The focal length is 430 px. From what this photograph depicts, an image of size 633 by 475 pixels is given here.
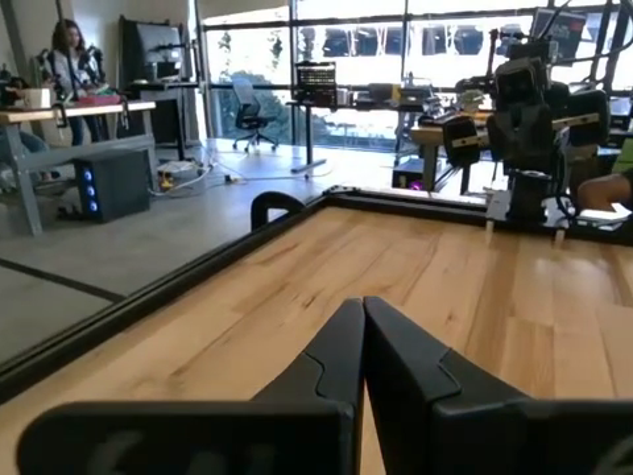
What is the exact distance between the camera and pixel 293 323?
0.453 m

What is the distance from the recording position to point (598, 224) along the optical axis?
666 millimetres

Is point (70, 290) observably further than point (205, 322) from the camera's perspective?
Yes

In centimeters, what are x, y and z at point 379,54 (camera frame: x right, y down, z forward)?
(60.6, -177.0, 413.9)

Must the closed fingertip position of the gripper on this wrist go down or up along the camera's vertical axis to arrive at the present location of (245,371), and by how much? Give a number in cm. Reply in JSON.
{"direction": "down", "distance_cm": 10.0}

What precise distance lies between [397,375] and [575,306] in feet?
1.633

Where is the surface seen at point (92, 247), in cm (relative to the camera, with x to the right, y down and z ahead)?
(-155.6, 7.0, 296.9)

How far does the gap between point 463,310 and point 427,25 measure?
13.309ft

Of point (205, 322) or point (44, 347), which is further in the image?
point (205, 322)

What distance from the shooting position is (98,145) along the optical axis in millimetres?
3483

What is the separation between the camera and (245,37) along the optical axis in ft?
15.373

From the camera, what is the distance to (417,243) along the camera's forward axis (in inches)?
26.37

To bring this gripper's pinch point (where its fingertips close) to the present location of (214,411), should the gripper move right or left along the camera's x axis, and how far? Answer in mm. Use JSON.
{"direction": "left", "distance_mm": 20}

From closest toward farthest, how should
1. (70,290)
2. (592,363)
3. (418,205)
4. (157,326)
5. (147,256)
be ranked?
1. (592,363)
2. (157,326)
3. (418,205)
4. (70,290)
5. (147,256)

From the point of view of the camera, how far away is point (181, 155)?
481.0 cm

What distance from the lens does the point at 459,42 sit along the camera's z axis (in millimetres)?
3828

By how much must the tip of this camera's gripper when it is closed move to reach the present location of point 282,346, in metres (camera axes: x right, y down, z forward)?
(-0.044, 0.086, 0.306)

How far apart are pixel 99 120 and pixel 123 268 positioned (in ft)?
5.631

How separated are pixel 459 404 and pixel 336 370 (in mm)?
19

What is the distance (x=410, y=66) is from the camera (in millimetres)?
4054

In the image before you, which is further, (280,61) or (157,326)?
(280,61)

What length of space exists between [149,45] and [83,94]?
1526mm

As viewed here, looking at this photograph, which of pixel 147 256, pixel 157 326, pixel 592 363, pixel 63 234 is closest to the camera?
pixel 592 363

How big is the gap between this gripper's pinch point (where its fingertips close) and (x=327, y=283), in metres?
0.436

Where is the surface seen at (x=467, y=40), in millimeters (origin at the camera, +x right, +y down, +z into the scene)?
(1347, -1760, 3795)

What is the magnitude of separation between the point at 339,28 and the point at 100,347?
4411 millimetres

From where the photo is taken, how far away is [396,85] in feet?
12.993
